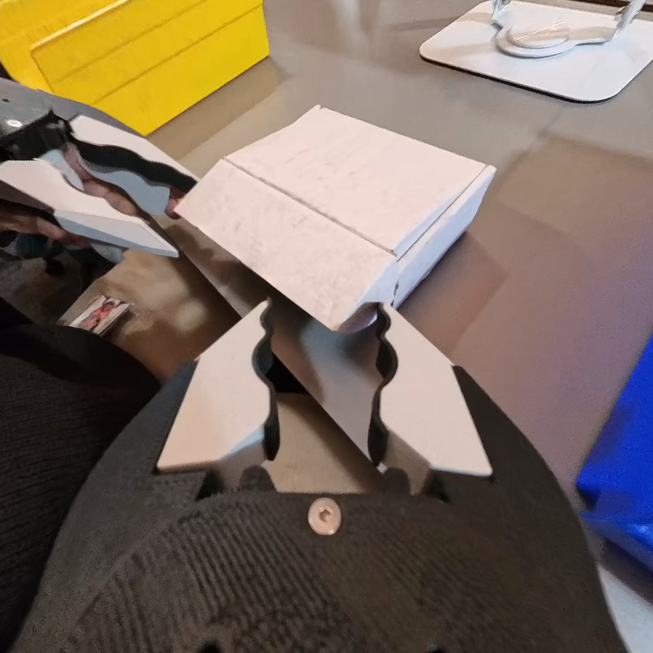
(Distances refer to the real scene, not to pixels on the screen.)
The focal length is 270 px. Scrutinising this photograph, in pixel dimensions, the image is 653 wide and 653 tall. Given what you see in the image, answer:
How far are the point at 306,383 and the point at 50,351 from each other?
0.229m

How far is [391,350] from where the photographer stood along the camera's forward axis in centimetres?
9.9

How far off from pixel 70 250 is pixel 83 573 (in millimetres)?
1629

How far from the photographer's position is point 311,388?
7.31 inches

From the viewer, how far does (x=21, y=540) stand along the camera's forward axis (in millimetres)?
145

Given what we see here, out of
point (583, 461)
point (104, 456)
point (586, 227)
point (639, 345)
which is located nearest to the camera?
point (104, 456)

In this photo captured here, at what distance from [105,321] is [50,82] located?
0.236m

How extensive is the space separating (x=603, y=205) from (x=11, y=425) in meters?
0.444

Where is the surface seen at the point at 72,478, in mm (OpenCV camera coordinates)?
(-161, 97, 174)

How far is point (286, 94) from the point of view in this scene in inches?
13.88

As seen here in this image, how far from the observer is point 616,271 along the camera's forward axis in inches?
7.55

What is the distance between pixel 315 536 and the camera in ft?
0.155

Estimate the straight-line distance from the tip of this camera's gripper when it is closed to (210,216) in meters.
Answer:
0.098

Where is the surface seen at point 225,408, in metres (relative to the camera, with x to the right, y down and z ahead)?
(-0.028, 0.023, 0.075)

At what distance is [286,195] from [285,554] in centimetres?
17.4

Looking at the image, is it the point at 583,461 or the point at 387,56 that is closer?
the point at 583,461

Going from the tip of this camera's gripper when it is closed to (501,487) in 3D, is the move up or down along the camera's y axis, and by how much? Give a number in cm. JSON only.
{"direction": "down", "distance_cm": 4.9}

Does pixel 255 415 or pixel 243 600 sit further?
pixel 255 415

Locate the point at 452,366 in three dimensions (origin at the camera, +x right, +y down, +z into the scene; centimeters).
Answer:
(4.1, 1.3, 9.0)

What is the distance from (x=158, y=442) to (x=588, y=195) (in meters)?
0.326

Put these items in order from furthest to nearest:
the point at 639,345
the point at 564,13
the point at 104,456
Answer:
the point at 564,13 > the point at 639,345 > the point at 104,456

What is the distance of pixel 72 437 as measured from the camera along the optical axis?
7.26 inches

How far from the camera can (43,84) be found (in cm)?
37.0

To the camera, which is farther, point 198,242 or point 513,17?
point 513,17

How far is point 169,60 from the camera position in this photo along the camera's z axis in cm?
32.2

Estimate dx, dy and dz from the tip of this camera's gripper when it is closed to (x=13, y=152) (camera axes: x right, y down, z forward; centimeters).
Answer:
(-19.1, -9.2, 1.4)

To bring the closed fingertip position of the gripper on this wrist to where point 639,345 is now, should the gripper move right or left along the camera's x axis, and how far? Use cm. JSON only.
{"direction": "right", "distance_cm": 19.4}
